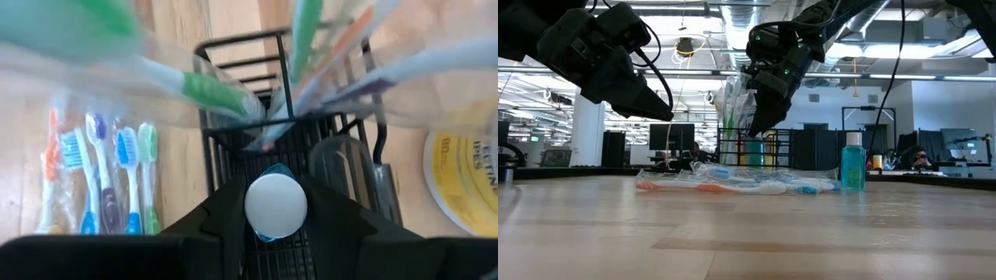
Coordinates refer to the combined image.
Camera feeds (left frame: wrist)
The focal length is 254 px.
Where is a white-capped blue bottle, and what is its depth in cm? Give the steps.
Position in the image: (276, 205)
Opposite edges: (249, 221), (301, 186)
Size in the image = √((301 - 249)² + (221 - 186)²) = 63 px
True size ≈ 2.1 cm
Distance from the camera = focal length · true size / size in the image = 254 · 2.1 / 63 = 8.5 cm
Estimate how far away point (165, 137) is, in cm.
21.1
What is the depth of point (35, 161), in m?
0.217
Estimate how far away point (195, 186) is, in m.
0.202
